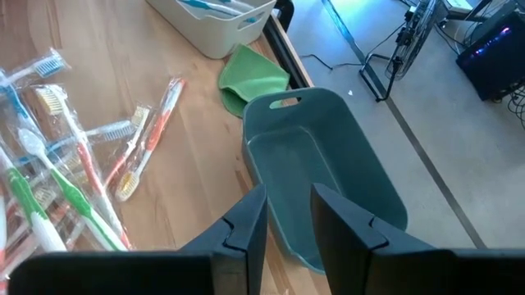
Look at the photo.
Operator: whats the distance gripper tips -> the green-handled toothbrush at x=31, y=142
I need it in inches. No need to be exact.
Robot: 11 inches.
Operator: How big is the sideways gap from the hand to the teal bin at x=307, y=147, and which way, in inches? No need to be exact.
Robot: I'd say 2 inches right.
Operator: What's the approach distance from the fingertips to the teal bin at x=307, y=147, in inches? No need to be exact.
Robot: 11 inches along the approach axis.
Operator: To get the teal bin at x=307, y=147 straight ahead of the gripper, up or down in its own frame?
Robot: Move down.
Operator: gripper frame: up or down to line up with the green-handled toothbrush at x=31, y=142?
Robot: The gripper should go down.
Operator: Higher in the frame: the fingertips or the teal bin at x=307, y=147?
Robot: In the frame, the teal bin at x=307, y=147 appears higher than the fingertips.
